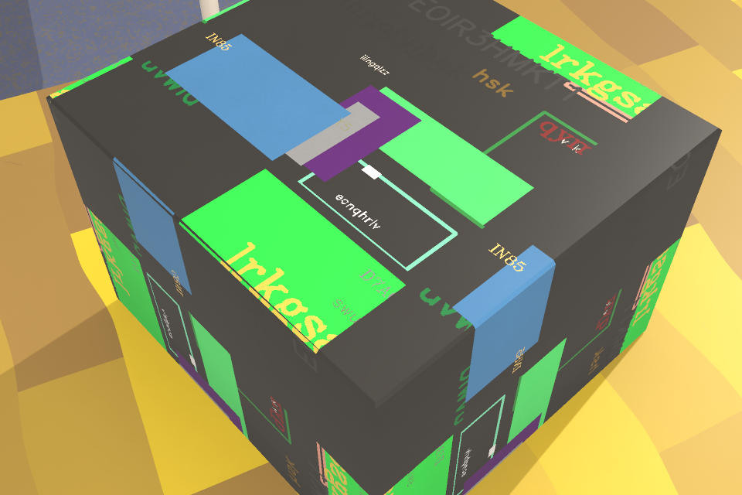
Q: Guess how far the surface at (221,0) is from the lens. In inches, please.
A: 66.5 inches
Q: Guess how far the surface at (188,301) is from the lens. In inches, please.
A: 9.1 inches
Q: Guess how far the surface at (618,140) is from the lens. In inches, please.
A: 8.6 inches
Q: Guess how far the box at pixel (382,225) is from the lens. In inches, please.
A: 7.9 inches
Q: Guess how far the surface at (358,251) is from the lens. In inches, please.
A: 7.7 inches
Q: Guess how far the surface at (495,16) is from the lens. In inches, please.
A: 9.9 inches
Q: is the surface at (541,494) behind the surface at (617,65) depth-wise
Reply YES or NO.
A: NO
